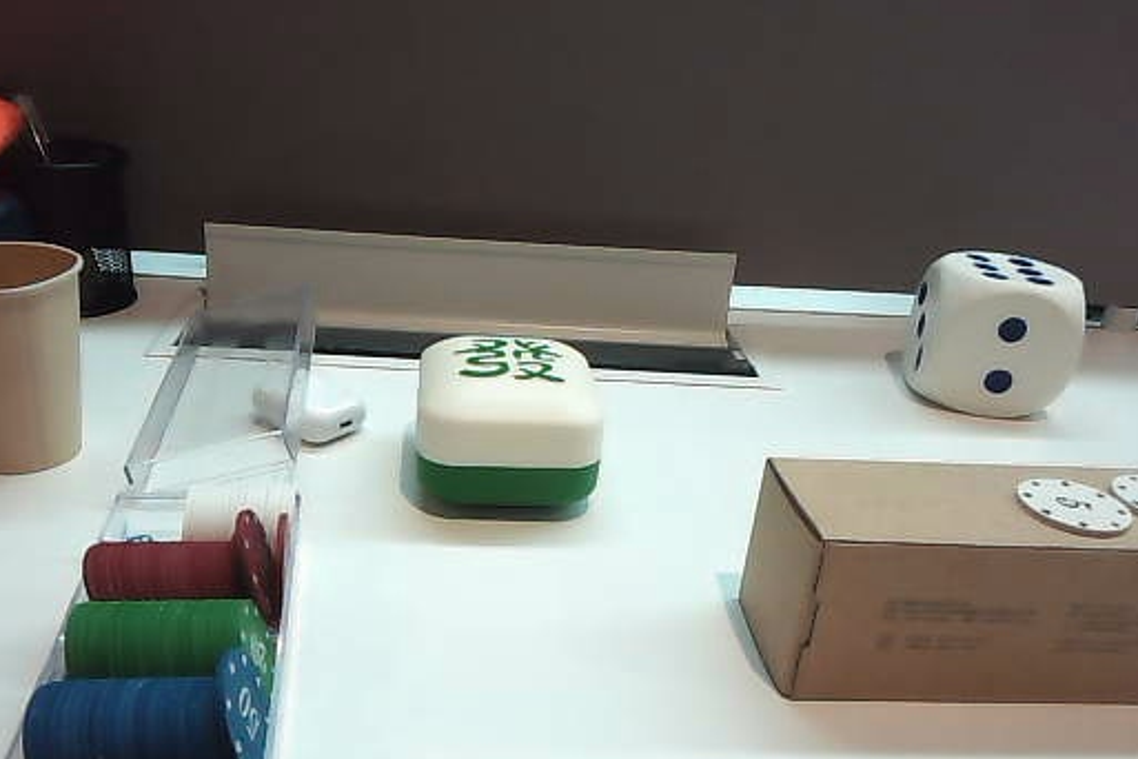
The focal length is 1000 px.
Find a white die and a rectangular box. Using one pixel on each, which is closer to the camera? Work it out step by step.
White die: at (999, 316), depth ~ 58.6 cm
Rectangular box: at (901, 580), depth ~ 34.8 cm
Comparison: 34.8 < 58.6
Answer: rectangular box
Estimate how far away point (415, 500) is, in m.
0.48
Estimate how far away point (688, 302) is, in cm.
71.5
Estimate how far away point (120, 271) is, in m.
0.69
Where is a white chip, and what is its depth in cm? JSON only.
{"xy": [1059, 502], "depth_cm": 36.9}
